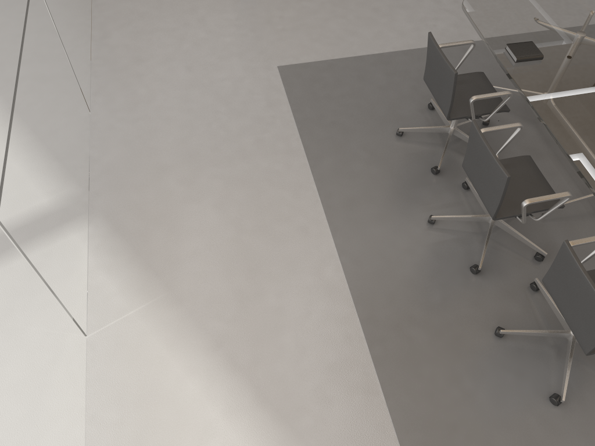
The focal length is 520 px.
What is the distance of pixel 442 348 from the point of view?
9.38 feet

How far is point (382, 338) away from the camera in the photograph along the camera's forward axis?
288 centimetres

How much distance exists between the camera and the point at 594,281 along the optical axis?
8.64 ft

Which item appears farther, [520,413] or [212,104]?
[212,104]

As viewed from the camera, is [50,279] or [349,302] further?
[349,302]

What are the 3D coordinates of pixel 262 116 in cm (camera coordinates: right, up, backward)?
(-27, 82, -395)

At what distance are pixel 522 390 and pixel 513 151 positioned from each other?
1796mm

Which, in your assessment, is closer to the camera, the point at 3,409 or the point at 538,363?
the point at 3,409

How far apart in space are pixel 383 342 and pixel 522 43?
209 cm

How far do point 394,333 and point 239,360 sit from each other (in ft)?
2.88

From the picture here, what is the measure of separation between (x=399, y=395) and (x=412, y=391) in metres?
0.08

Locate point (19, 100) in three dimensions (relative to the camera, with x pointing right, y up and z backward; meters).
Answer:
(-1.32, 0.58, -2.44)

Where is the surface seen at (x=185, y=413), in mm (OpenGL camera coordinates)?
(-574, -974, -2630)

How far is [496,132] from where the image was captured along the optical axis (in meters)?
3.88

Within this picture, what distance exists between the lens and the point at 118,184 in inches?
139

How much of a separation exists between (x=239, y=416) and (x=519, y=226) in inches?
83.6

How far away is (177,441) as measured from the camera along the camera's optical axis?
8.37 feet

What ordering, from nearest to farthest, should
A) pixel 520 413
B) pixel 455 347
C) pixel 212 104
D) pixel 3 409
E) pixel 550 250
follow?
pixel 3 409
pixel 520 413
pixel 455 347
pixel 550 250
pixel 212 104

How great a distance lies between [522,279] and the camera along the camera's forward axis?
10.3ft

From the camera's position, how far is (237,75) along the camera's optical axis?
4233mm

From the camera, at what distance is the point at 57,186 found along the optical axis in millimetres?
2797

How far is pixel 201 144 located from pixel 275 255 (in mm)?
1102

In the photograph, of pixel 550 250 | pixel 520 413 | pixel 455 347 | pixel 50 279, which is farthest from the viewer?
pixel 550 250
